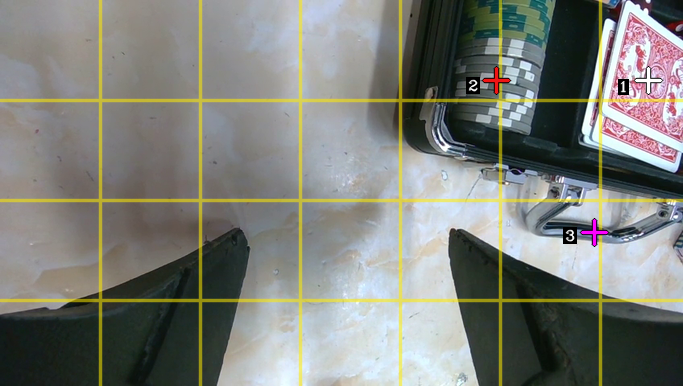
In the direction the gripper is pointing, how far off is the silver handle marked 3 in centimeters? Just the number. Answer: 4.8
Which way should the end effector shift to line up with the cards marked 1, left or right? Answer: right
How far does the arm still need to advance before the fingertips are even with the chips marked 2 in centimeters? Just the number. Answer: 4.7
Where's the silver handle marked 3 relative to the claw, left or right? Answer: right
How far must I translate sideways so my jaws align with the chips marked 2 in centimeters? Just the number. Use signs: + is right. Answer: 6.2
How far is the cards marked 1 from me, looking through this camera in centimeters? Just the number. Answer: 19.9
